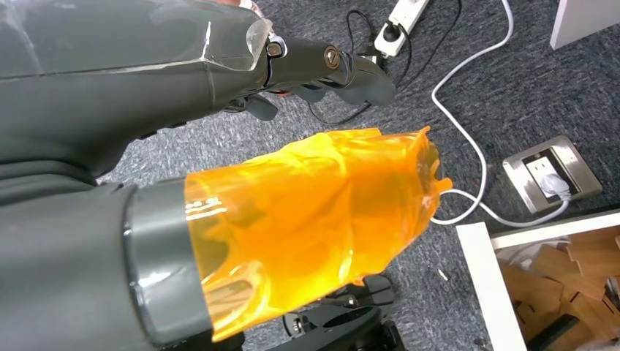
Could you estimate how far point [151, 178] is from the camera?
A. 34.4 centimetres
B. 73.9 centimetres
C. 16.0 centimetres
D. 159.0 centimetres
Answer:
B. 73.9 centimetres
